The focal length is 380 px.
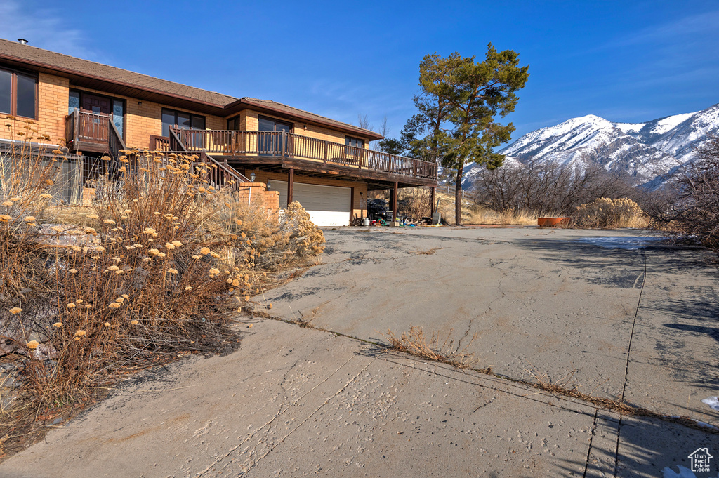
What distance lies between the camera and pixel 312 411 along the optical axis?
2506mm

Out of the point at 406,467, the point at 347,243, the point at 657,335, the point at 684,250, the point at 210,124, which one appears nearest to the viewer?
the point at 406,467

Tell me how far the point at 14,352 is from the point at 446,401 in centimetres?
312

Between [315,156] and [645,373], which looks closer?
[645,373]

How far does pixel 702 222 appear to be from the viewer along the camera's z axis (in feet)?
17.8

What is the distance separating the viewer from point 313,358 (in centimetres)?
326

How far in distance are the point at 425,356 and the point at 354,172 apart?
1554 cm

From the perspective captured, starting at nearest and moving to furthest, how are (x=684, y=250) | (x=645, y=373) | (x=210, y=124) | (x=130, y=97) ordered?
(x=645, y=373), (x=684, y=250), (x=130, y=97), (x=210, y=124)

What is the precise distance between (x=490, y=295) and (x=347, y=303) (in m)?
1.70

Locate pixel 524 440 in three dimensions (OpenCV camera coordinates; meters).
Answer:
(0.92, 1.12, 2.10)

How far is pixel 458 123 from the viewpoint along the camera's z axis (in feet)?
77.5

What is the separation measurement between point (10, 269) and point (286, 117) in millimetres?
16738

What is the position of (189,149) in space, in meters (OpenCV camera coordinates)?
(-6.32, -3.33, 14.01)

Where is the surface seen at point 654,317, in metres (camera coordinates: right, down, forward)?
(2.72, 0.72, 3.48)

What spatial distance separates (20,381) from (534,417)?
3.45 meters

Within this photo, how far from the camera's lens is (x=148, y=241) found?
3.38m

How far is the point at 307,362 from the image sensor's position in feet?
10.5

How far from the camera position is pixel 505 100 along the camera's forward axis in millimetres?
22578

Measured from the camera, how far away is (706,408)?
2.25 meters

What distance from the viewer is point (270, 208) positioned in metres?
6.89

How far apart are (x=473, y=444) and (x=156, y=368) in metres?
2.54

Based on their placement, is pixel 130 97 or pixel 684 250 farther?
pixel 130 97
